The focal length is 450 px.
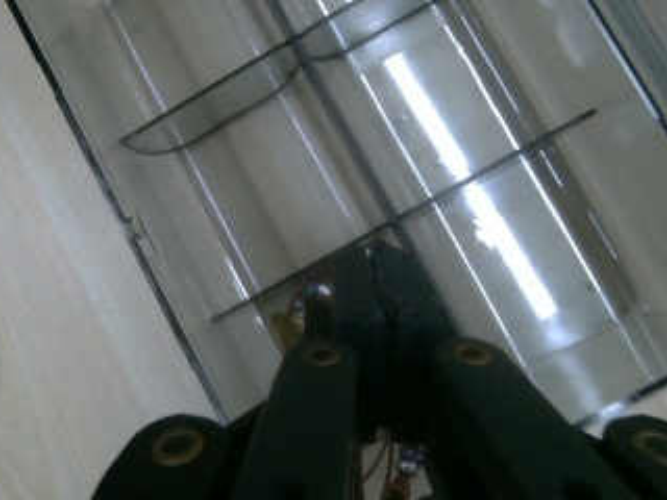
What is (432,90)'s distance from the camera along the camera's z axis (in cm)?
14.8

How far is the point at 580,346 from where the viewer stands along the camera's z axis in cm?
14.3

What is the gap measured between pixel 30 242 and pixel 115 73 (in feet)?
0.22

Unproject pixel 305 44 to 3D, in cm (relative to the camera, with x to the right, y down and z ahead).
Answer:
(-0.9, -6.8, 15.0)

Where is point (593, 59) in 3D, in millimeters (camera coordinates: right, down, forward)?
(82, -60, 143)

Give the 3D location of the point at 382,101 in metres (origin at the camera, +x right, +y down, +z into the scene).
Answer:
(0.016, -0.049, 0.149)

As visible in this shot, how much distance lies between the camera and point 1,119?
0.16m

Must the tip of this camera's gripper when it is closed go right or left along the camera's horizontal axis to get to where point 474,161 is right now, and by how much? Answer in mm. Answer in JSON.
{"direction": "right", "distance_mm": 38}

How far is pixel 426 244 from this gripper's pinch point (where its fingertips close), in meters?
0.04

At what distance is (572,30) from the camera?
144mm

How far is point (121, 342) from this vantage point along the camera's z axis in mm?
157

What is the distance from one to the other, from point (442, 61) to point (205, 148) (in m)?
0.08

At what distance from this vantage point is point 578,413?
0.14 m

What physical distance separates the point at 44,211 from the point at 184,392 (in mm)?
82

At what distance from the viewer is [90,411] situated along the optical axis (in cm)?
15.7

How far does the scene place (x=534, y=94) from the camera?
14.5 cm

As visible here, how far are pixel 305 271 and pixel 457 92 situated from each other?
76 mm

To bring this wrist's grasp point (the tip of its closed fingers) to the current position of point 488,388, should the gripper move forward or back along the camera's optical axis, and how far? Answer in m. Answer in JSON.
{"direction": "back", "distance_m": 0.049}

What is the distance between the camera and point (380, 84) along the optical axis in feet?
0.49

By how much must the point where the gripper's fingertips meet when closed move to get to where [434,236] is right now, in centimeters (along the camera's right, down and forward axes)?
(2.6, -1.1, 3.5)

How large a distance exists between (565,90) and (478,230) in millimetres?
52
